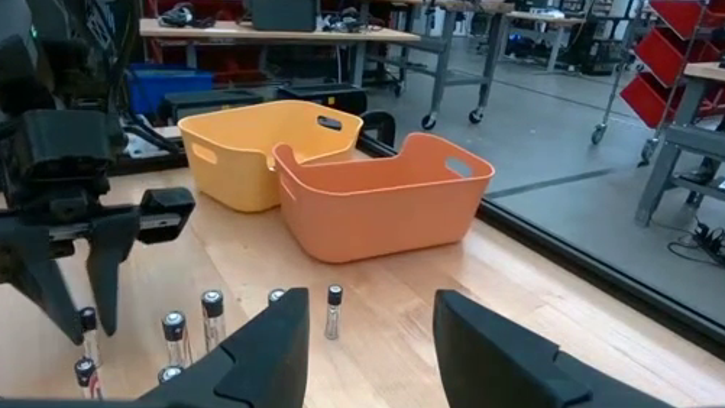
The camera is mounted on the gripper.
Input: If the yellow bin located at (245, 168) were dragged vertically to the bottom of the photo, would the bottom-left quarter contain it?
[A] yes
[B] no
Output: A
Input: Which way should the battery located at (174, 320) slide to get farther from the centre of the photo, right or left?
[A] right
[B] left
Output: B
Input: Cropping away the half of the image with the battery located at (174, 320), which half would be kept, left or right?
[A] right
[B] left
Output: A
